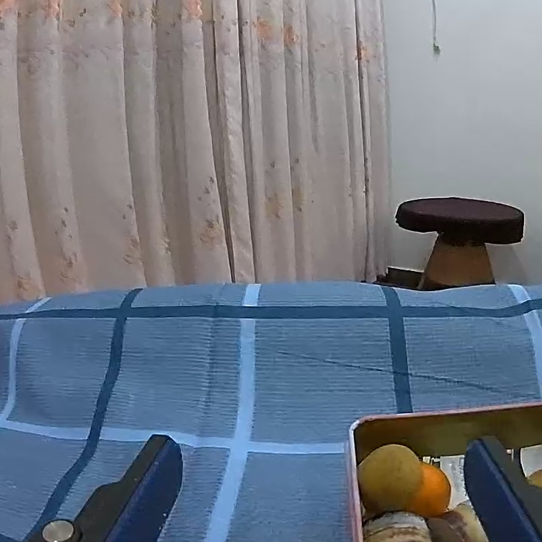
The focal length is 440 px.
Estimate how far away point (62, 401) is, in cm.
28.8
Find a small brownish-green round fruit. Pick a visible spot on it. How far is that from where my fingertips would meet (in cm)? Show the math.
Where the fingertips would meet: at (318, 439), depth ≈ 13.1 cm
Small brownish-green round fruit: at (389, 476), depth ≈ 18.0 cm
Ahead = object depth − fingertip depth = 18.0 − 13.1 = 4.9 cm
Right of the fingertips ≈ 3.0 cm
Down from the fingertips ≈ 3.0 cm
Straight-line distance = √(ahead² + right² + down²) = √(4.9² + 3.0² + 3.0²) = 6.5 cm
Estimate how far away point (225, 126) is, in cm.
133.2
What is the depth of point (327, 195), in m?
2.03
